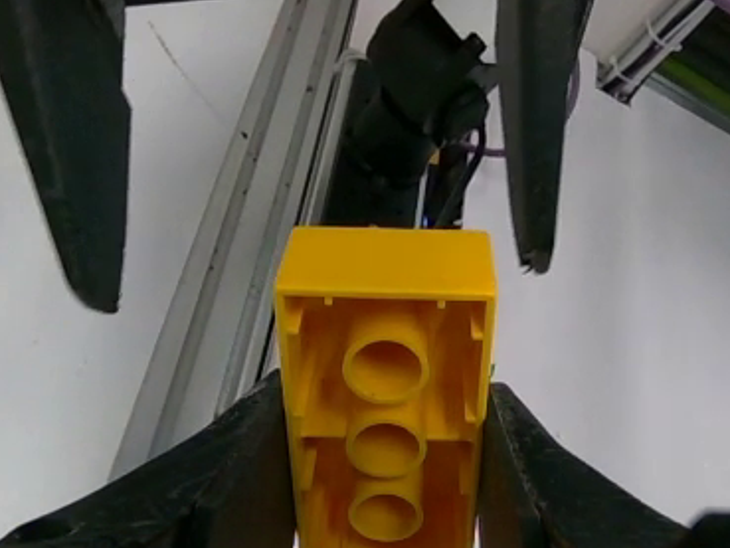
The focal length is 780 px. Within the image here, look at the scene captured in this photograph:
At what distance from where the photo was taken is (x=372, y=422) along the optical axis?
4.80 inches

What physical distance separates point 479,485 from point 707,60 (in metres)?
3.63

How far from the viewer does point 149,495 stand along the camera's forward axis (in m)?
0.09

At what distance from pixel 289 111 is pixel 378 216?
0.13 metres

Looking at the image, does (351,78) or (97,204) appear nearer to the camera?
(97,204)

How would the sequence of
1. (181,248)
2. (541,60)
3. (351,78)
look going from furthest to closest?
(351,78) → (181,248) → (541,60)

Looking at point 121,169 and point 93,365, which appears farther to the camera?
point 93,365

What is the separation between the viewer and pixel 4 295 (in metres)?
0.44

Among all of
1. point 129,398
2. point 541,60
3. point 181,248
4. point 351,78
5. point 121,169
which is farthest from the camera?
point 351,78

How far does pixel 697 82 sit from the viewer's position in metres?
3.16

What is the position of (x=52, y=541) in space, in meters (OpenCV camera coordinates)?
(-0.028, 0.024, 0.070)

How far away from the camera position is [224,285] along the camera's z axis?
51.8 cm

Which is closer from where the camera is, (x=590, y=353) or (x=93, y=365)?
(x=93, y=365)

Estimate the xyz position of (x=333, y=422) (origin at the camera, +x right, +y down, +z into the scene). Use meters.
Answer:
(-0.005, 0.024, 0.126)

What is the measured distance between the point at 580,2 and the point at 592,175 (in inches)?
25.95

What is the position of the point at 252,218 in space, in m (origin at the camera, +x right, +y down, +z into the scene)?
(-0.079, -0.039, 0.559)

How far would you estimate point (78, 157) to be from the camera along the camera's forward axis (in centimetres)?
13.1

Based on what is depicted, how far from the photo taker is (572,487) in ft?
0.29

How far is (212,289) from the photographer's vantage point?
510 mm

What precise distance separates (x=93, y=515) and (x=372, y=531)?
63 millimetres

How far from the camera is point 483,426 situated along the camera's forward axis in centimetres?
12.2

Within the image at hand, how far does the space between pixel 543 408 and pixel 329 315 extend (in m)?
0.48

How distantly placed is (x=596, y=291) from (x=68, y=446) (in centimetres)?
44.4
